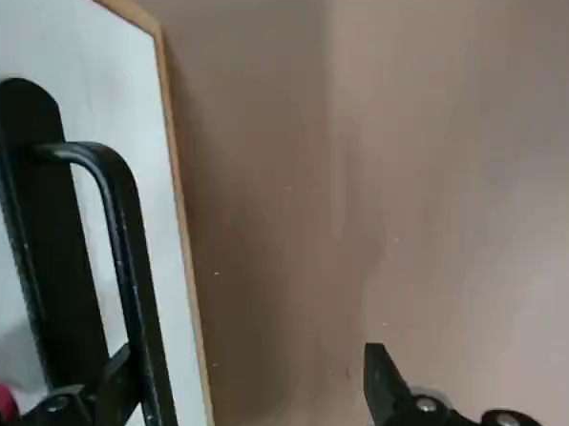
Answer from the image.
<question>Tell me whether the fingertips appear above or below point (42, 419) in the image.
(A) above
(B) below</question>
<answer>A</answer>
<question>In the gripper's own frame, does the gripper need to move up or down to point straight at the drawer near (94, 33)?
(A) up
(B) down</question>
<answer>A</answer>
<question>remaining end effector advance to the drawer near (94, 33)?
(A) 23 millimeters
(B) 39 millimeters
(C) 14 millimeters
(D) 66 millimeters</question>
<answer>B</answer>
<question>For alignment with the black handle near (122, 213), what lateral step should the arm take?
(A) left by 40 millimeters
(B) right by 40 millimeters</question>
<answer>A</answer>
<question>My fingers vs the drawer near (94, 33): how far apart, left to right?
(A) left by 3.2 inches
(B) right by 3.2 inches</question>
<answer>A</answer>
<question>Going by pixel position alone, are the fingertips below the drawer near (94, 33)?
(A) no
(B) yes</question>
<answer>B</answer>
